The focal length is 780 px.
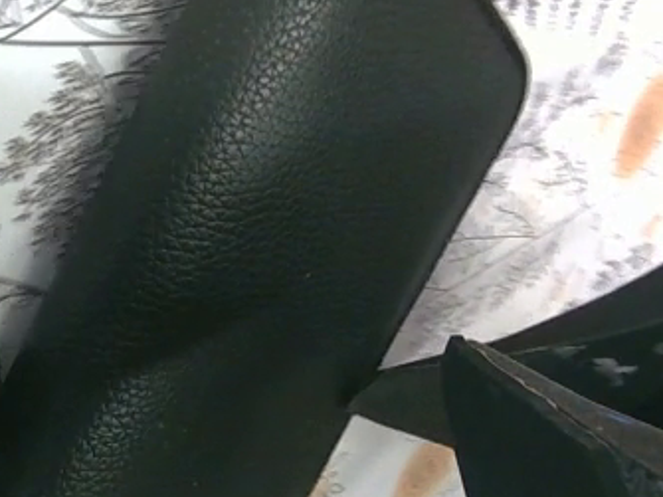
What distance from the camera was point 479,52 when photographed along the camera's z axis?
0.576 feet

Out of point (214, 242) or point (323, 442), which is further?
point (323, 442)

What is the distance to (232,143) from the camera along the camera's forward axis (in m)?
0.14

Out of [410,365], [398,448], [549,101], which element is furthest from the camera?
[398,448]

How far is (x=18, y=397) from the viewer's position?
139 mm

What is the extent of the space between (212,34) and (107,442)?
3.04 inches

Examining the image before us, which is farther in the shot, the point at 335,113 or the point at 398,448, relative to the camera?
the point at 398,448

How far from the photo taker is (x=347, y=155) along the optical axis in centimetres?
15.7

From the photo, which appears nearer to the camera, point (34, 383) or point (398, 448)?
point (34, 383)

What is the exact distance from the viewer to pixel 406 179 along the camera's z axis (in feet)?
0.57

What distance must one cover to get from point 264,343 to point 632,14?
20.8 cm

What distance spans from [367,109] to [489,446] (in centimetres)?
6.8

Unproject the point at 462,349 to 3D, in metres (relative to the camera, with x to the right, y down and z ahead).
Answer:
(0.023, 0.018, 0.145)

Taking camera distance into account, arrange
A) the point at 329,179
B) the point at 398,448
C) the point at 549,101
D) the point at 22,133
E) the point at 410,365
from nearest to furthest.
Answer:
1. the point at 22,133
2. the point at 329,179
3. the point at 410,365
4. the point at 549,101
5. the point at 398,448

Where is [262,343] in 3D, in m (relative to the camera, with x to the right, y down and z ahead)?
(-0.015, 0.020, 0.164)

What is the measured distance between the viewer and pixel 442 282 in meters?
0.27

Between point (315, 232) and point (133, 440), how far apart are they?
0.06 metres

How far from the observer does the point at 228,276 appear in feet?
0.48

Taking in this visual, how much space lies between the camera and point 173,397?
0.492 ft

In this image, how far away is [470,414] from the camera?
139 mm

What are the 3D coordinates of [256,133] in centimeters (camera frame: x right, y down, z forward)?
(-1.4, -2.0, 13.8)

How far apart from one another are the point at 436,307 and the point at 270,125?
0.15 metres

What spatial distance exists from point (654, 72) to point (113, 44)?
0.26 m
